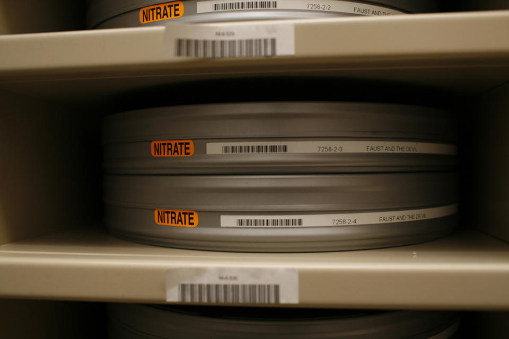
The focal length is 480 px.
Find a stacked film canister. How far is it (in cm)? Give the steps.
Pixel: (281, 176)
Edges: (106, 176), (454, 176)
Size in the image = 454 - 106 = 348 px
Actual size ~ 25.9 cm
Depth = focal length * actual size / size in the image = 480 * 25.9 / 348 = 35.7 cm
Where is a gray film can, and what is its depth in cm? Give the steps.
Pixel: (284, 212)
Edges: (106, 212), (456, 209)
Size in the image = sqrt((456 - 106)**2 + (212 - 209)**2) = 350 px
Actual size ~ 26.1 cm
Depth = focal length * actual size / size in the image = 480 * 26.1 / 350 = 35.8 cm
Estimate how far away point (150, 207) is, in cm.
37.7
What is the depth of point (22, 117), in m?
0.407
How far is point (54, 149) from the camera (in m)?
0.453
